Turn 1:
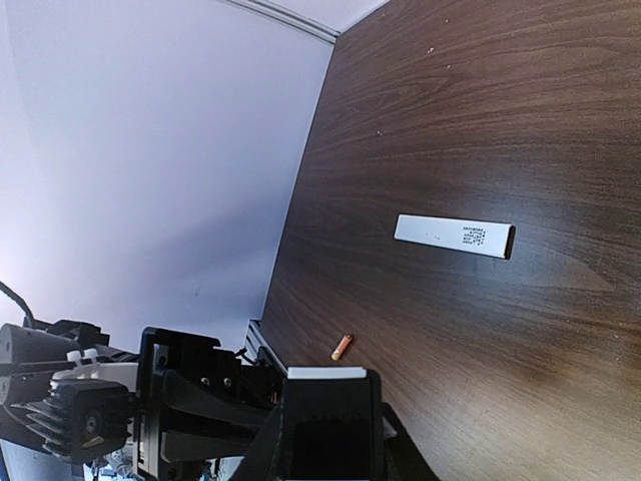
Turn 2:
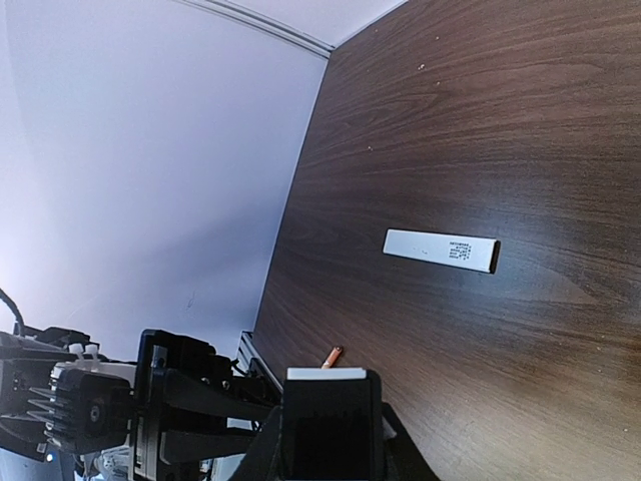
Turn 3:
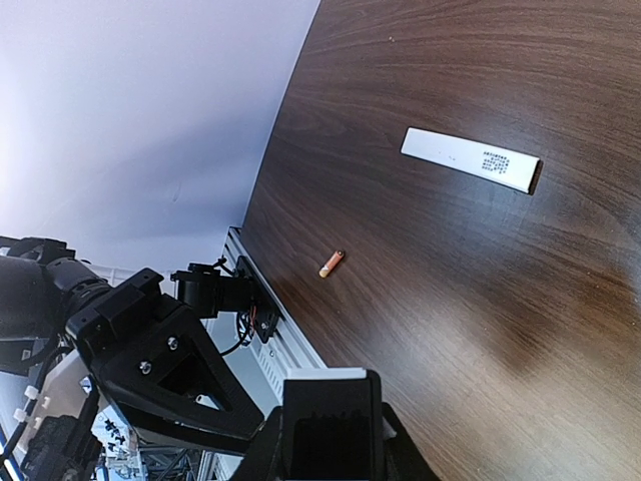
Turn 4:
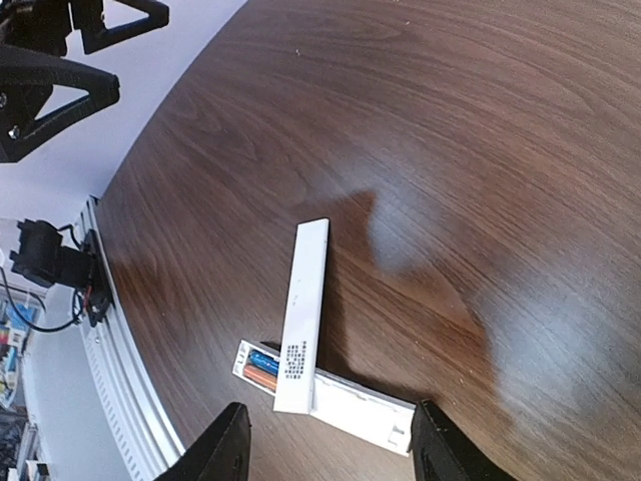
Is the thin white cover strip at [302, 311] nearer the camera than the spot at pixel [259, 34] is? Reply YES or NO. YES
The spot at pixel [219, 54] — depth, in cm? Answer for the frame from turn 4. about 49.2cm
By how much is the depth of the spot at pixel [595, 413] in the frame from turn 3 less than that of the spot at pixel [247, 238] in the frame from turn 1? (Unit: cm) 59.2cm
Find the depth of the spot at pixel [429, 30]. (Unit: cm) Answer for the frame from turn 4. about 28.9cm
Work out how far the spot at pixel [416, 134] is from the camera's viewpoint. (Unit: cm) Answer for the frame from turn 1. about 39.2cm
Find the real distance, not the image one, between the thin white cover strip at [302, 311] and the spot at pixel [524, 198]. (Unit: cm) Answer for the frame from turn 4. about 17.5cm
